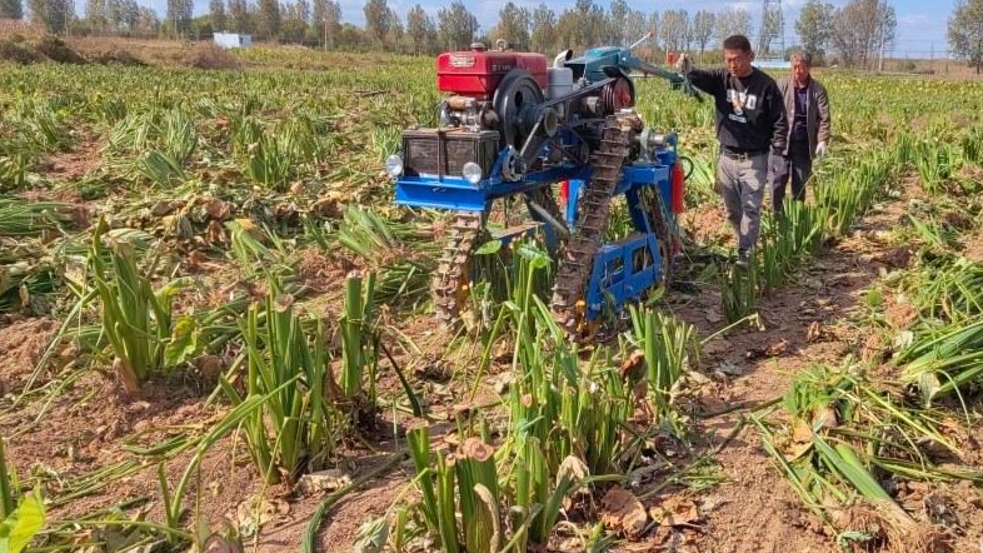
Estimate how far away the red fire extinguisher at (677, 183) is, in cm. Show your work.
Opposite edges: (677, 160), (677, 214)
Physical size ~ 34.1 cm
Size in pixels = 214 - 160 = 54 px
Focal length ~ 780 px
Distance from the camera = focal length * physical size / size in pixels = 780 * 34.1 / 54 = 492.6 cm
